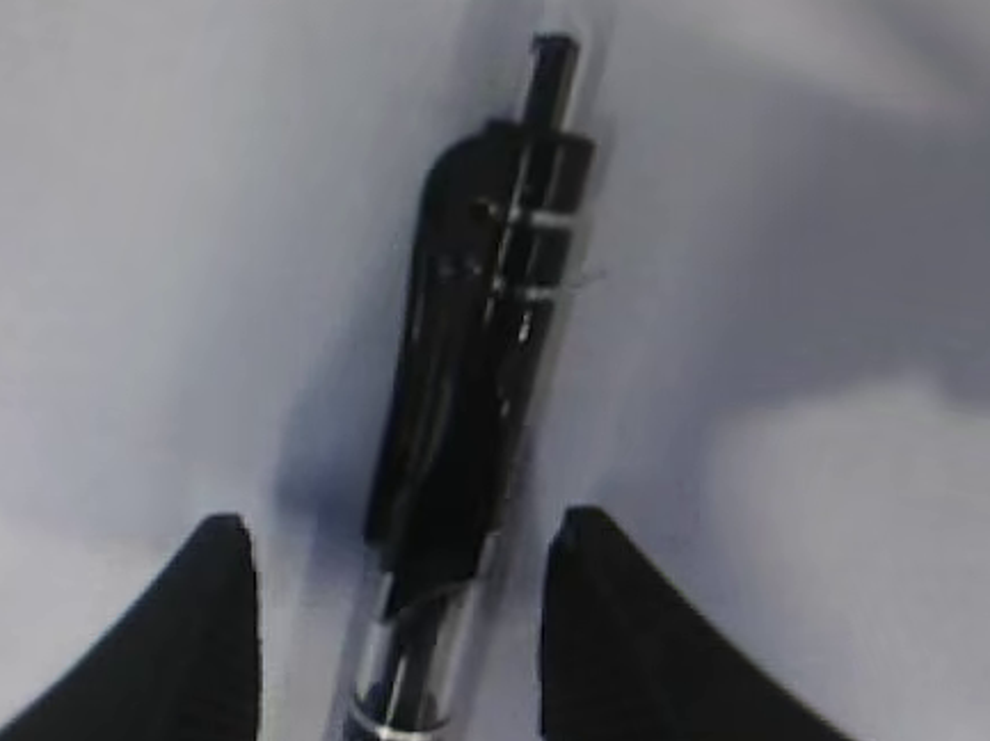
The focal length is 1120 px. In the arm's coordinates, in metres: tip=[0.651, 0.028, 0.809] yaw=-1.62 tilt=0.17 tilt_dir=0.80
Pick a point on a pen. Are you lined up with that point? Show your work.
Pen: at (504, 193)
Where the gripper would land: (394, 543)
Offset right in the picture: about 0.011 m
Offset up in the picture: about 0.039 m
Picture right, in the arm's axes = (cos(yaw), sin(yaw)) = (cos(-1.62), sin(-1.62)) = (-0.049, -0.999)
Picture up, in the arm's axes = (-sin(yaw), cos(yaw)) = (0.999, -0.049)
Move = offset right * picture right + offset up * picture up = 0.011 * (-0.049, -0.999) + 0.039 * (0.999, -0.049) = (0.038, -0.013) m
Target = tip + move = (0.651, 0.028) + (0.038, -0.013) = (0.689, 0.015) m
Length of the move = sqrt(0.038^2 + (-0.013)^2) = 0.040 m
Lined up (within 0.02 m)? 0.040 >= 0.02, so no
